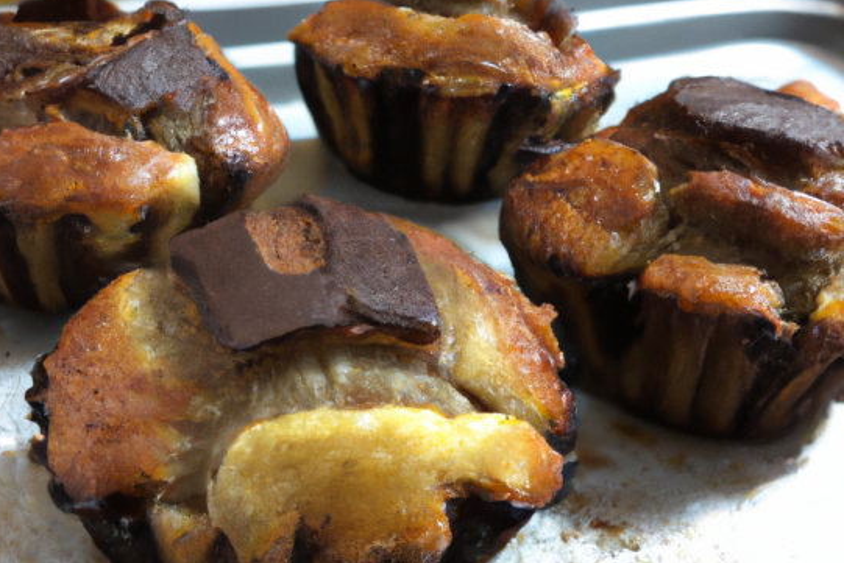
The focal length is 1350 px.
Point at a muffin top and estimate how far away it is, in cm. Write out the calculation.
Location: (451, 24)
Edge pixels: (304, 21), (610, 70)
Apparent size = sqrt((610 - 304)^2 + (70 - 21)^2) = 310 px
Physical size ≈ 6.5 cm
Depth = focal length * physical size / apparent size = 1350 * 6.5 / 310 = 28.3 cm
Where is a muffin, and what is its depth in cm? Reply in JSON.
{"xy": [70, 145], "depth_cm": 24.5}
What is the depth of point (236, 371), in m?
0.22
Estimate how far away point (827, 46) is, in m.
0.36
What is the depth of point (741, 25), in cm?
37.0
